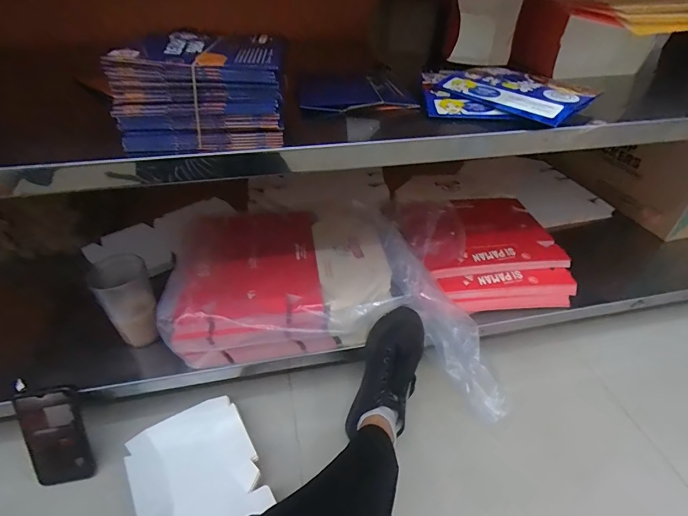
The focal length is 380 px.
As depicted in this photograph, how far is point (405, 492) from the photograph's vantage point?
62.7 cm

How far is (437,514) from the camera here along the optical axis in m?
0.613

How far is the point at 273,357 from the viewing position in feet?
2.152

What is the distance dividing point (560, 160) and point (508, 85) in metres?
0.751

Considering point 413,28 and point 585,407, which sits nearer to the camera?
point 585,407

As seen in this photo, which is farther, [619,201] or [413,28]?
[619,201]

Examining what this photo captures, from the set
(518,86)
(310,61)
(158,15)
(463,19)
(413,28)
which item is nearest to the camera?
(158,15)

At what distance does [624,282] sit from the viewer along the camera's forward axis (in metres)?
0.995

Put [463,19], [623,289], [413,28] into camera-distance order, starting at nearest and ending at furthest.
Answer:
[463,19] → [413,28] → [623,289]

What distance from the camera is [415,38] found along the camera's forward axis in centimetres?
83.7

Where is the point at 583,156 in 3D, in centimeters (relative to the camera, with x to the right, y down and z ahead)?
(68.6, -29.1, 110.1)

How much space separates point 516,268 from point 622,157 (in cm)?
54.1

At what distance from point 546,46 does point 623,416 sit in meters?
0.665

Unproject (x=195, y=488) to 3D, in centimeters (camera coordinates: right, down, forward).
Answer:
(-22.6, 35.2, 58.7)

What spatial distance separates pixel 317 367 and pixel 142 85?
0.582 metres

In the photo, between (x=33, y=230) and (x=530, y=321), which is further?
(x=33, y=230)

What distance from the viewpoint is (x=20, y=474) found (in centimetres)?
70.5

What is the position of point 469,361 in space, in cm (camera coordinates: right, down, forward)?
(19.2, 15.8, 58.6)

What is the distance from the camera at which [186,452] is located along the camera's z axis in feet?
2.062

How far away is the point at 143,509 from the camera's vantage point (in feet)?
1.832

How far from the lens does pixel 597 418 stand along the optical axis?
0.699 metres

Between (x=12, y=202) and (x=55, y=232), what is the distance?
0.550ft

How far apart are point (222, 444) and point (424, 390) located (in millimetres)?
382
